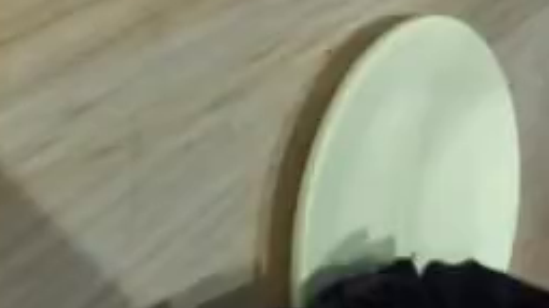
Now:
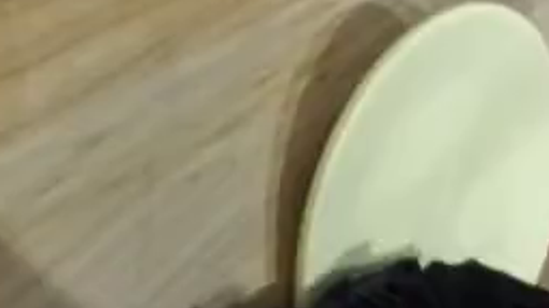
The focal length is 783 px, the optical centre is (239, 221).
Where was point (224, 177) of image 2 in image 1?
[221, 148]
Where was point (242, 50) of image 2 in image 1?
[239, 24]
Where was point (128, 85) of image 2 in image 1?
[117, 57]
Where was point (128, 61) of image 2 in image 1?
[116, 34]
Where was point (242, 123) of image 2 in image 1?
[239, 96]
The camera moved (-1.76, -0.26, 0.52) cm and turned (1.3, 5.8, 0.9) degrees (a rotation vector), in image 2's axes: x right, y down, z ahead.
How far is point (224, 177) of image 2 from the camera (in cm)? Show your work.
Same point in image 1: (221, 148)
Lens distortion: small
Without the rotation = (221, 148) rotated by (-1.3, -5.8, -0.9) degrees = (140, 166)
Shift in x = 140 - 224 = -84 px
Pixels from centre = 140 - 239 = -99 px
Depth = (focal length * move right - pixels from centre * move ahead) / shift = (783 * (-1.76) - (-99) * 0.52) / (-84) = (-1378.08 - (-51.48)) / (-84) = -1326.6 / (-84) = 15.8 cm
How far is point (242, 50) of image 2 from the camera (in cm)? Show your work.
Same point in image 1: (239, 24)
Lens distortion: small
Without the rotation = (239, 24) rotated by (-1.3, -5.8, -0.9) degrees = (157, 42)
Shift in x = 157 - 242 = -85 px
Pixels from centre = 157 - 239 = -82 px
Depth = (focal length * move right - pixels from centre * move ahead) / shift = (783 * (-1.76) - (-82) * 0.52) / (-85) = (-1378.08 - (-42.64)) / (-85) = -1335.44 / (-85) = 15.7 cm
